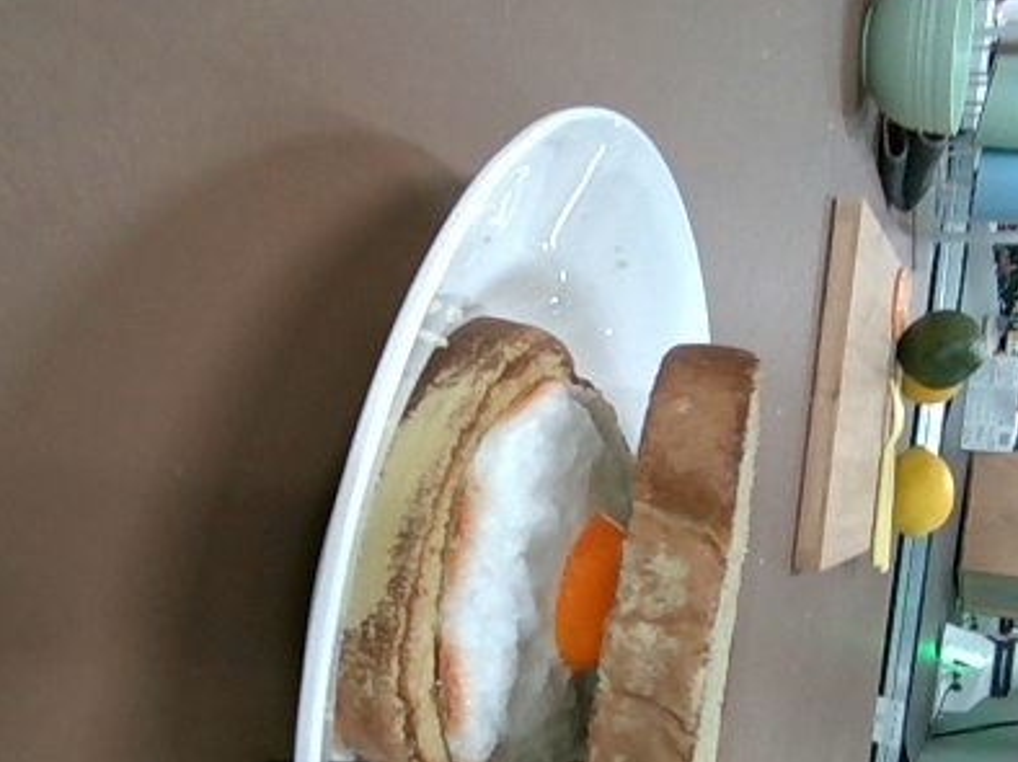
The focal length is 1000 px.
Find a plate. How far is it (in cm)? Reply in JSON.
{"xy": [564, 238], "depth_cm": 23.2}
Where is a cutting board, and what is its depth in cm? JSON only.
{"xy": [851, 399], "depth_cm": 67.8}
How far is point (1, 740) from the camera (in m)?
0.142
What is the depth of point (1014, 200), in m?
0.941
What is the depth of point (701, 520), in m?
0.184
